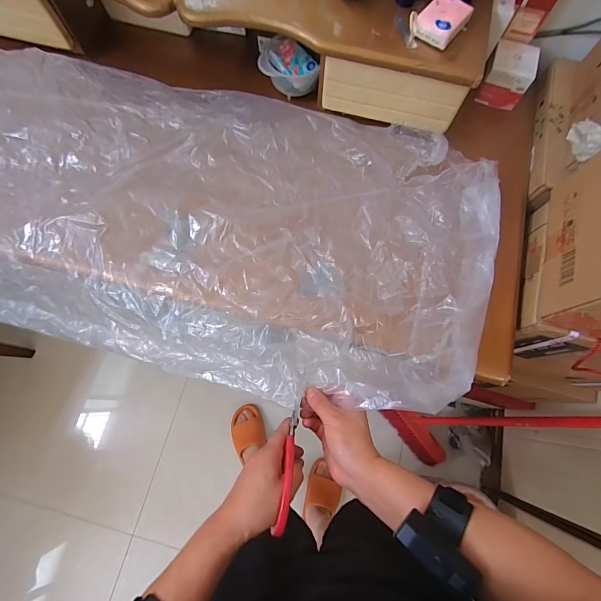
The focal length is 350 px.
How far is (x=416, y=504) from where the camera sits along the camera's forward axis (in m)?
0.35

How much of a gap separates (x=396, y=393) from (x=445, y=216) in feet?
0.95

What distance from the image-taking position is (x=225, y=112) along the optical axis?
0.58 metres

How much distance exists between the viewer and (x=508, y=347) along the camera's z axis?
0.51 meters

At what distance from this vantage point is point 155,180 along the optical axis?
554 mm

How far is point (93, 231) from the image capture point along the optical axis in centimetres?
51.9

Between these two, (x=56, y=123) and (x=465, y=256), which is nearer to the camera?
(x=465, y=256)

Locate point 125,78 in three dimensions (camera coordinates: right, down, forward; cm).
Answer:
(-30.4, -38.5, 60.2)

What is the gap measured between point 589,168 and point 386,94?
302mm

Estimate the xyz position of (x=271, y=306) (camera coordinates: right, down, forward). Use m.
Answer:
(-0.042, 0.009, 0.508)

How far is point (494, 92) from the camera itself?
23.76 inches

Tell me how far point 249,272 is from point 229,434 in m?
0.86

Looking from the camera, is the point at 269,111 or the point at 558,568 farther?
the point at 269,111

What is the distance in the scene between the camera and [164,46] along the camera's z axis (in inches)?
25.87

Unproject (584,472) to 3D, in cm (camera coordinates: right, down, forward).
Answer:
(66.6, 40.2, 80.7)

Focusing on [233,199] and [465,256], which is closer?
[465,256]

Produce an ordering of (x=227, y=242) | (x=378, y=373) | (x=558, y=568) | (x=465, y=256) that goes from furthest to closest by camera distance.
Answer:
(x=227, y=242) → (x=465, y=256) → (x=378, y=373) → (x=558, y=568)

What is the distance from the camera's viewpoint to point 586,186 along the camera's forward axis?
0.47 m

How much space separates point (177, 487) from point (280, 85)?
1196mm

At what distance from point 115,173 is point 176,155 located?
10.4 centimetres

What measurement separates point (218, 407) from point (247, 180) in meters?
0.89

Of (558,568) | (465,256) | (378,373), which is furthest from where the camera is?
(465,256)

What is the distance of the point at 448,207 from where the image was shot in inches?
21.09
